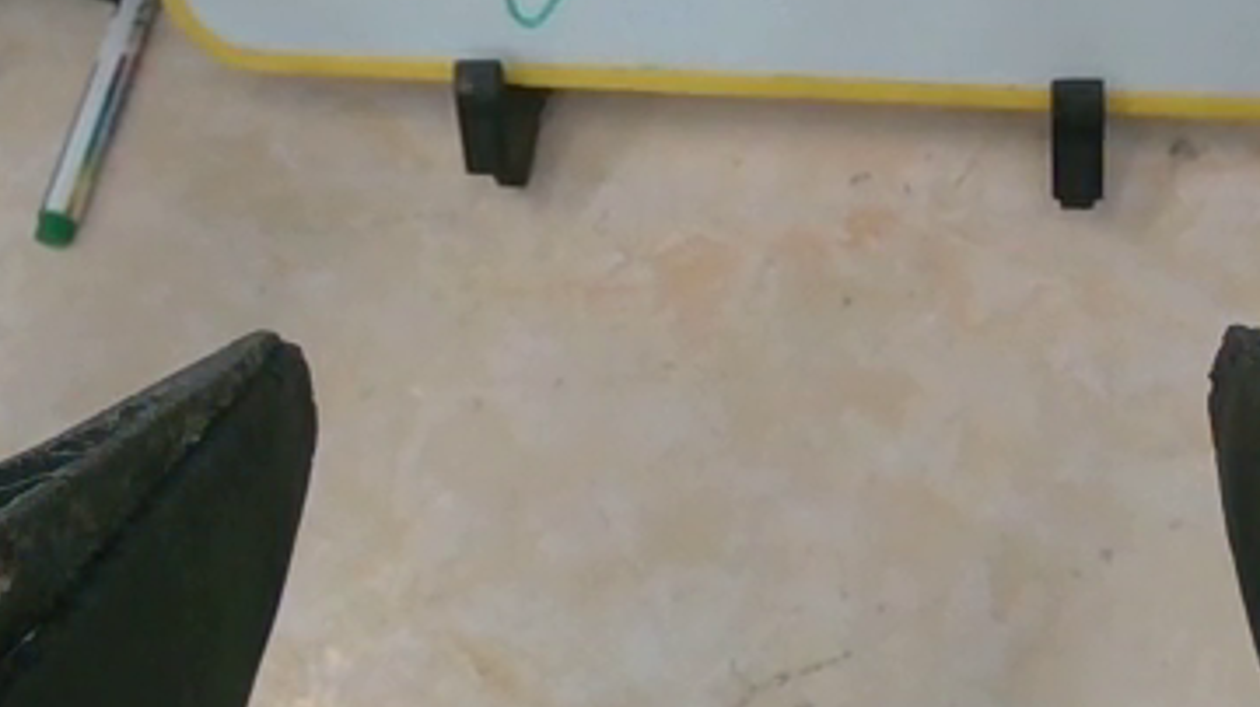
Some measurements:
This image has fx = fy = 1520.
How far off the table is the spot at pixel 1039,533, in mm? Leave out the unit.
0
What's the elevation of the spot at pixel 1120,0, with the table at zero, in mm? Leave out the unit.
49
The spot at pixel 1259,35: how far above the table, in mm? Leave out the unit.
44
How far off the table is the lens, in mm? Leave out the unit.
358
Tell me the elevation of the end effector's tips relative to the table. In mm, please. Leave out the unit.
221
